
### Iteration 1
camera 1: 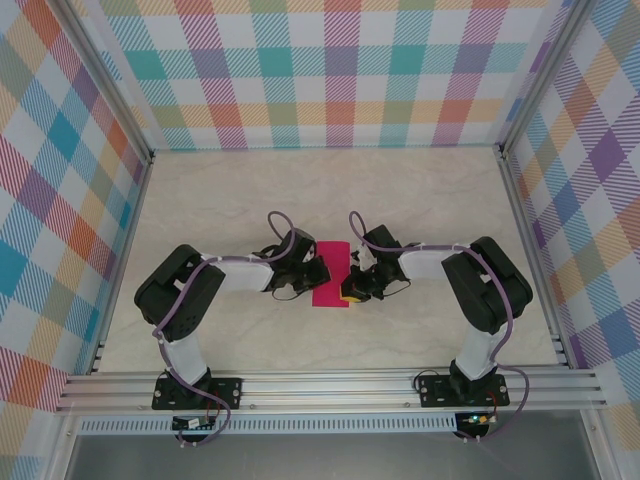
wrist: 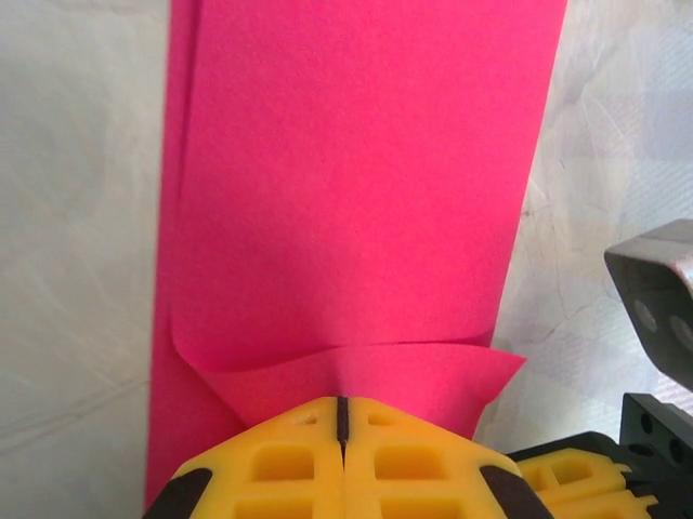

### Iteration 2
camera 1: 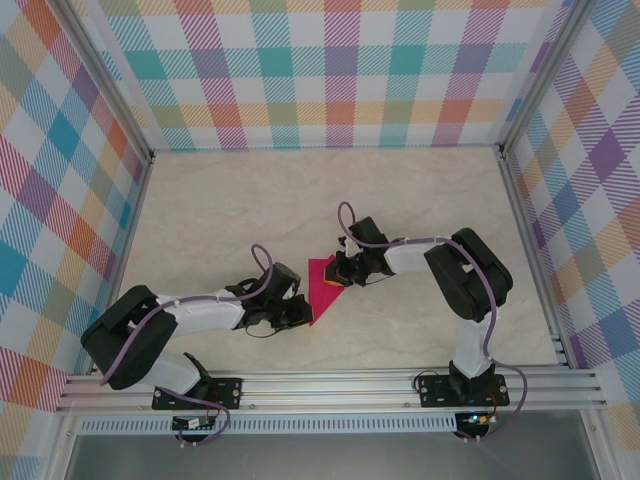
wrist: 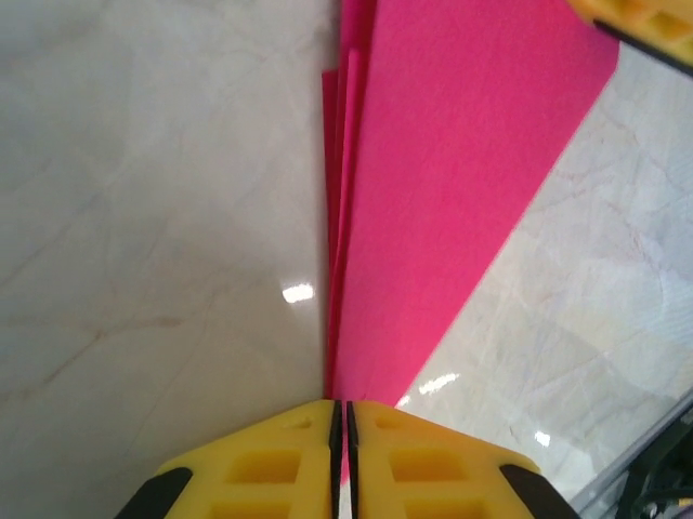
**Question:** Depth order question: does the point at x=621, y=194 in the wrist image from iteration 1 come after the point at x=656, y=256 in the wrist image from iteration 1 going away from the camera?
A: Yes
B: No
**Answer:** A: Yes


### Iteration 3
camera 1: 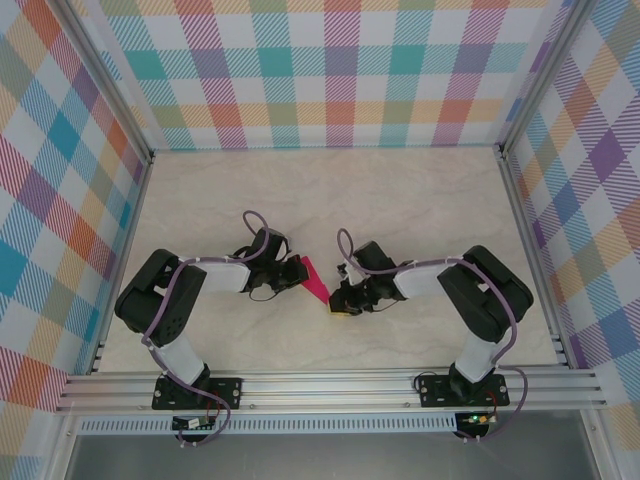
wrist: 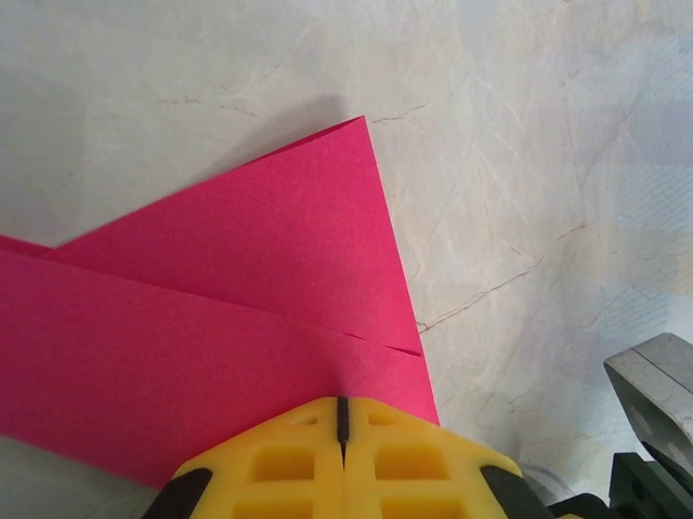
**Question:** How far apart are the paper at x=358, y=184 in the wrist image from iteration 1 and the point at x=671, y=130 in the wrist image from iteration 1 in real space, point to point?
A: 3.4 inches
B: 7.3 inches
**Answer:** B: 7.3 inches

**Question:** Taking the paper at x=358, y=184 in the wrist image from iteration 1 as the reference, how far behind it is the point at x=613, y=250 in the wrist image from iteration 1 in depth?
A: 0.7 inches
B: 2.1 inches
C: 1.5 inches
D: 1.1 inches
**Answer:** C: 1.5 inches

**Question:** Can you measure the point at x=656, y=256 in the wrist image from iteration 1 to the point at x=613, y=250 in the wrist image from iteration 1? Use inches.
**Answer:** 0.8 inches

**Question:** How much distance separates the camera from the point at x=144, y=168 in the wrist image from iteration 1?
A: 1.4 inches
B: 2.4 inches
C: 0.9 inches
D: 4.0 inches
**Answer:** B: 2.4 inches

